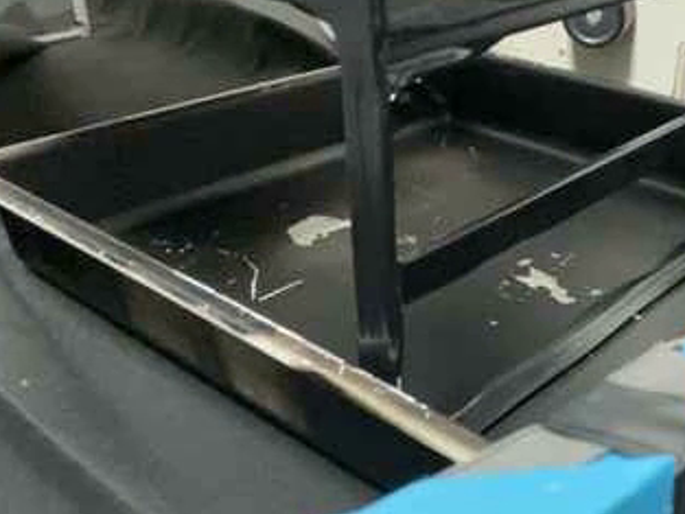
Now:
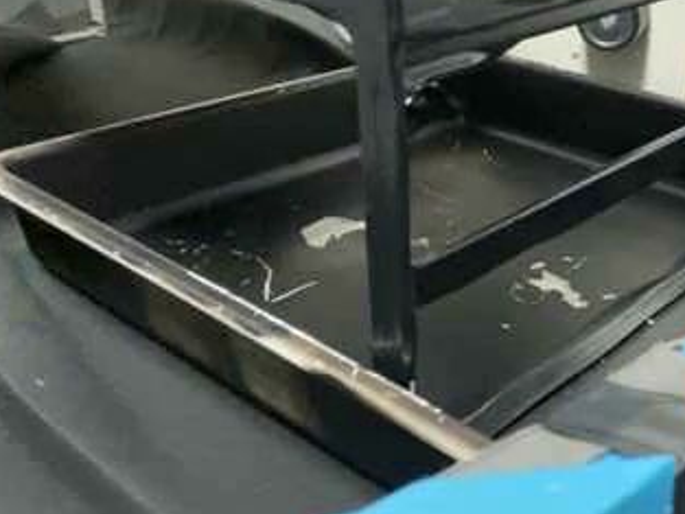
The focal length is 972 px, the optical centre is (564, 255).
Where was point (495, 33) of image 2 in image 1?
[479, 30]
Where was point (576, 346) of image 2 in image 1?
[564, 342]
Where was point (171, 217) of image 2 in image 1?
[156, 217]
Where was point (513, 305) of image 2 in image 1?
[500, 302]
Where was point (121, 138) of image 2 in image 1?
[105, 138]
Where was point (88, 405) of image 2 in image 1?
[74, 405]
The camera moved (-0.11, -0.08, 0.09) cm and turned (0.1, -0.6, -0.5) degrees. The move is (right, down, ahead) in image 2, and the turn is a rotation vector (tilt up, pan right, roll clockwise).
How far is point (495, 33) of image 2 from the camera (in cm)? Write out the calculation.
In image 1: (479, 30)
Lens distortion: small
Without the rotation = (479, 30) rotated by (-0.1, 0.6, 0.5) degrees = (491, 31)
Shift in x = 491 − 495 = -4 px, too small to triangulate
Estimated depth ≈ 25.5 cm
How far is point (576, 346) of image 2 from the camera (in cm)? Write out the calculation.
In image 1: (564, 342)
Lens distortion: small
Without the rotation = (564, 342) rotated by (-0.1, 0.6, 0.5) degrees = (573, 344)
Shift in x = 573 − 576 = -3 px, too small to triangulate
Estimated depth ≈ 35.7 cm
